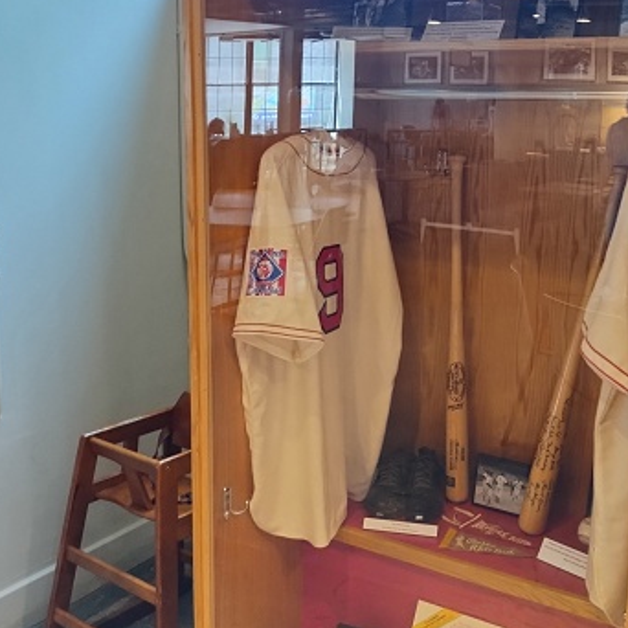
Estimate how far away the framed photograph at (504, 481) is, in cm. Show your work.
Endpoints: (473, 478), (526, 491)
Physical size ~ 13.6 cm
Size in the image = sqrt((526 - 473)**2 + (491 - 478)**2) = 55 px
Focal length ~ 790 px
Depth = focal length * physical size / size in the image = 790 * 13.6 / 55 = 195.3 cm
